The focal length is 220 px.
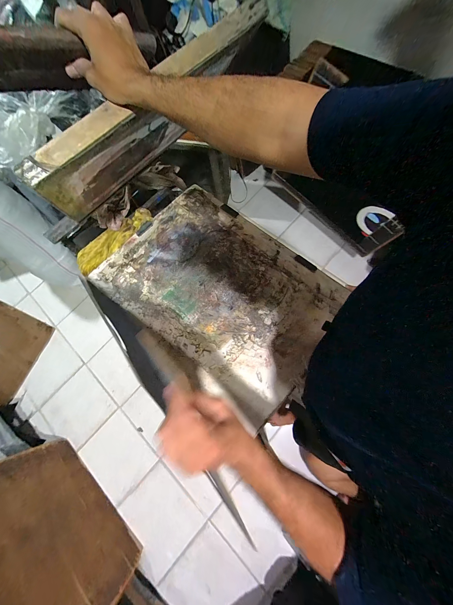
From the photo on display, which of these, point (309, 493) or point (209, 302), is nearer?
point (309, 493)

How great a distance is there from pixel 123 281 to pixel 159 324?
0.733ft

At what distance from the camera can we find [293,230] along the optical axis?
1810 millimetres

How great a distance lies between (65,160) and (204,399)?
41.9cm

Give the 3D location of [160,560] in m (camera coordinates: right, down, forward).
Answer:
(-0.368, 1.428, 1.204)

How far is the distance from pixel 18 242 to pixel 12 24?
4.242ft

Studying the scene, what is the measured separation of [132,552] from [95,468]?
465 millimetres

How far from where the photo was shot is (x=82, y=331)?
1599mm

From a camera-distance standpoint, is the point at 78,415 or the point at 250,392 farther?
the point at 78,415

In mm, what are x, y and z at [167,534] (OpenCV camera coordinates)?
(-355, 1382, 1298)

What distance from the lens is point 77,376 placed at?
5.009 ft

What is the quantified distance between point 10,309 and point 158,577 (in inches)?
79.82

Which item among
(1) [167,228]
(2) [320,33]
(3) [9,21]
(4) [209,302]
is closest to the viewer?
(4) [209,302]

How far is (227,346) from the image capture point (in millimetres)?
697

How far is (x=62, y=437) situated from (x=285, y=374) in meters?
1.589

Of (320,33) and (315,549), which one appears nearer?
(315,549)

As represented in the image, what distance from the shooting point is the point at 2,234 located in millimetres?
1246

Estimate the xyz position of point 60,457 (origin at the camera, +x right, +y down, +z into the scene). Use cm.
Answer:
(-95.8, 89.2, 125.1)

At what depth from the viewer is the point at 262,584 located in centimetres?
109.9

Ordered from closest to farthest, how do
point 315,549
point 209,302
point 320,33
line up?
point 315,549 < point 209,302 < point 320,33

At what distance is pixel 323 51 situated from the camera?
4.019 ft

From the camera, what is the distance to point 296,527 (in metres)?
0.276

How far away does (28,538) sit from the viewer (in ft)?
2.844
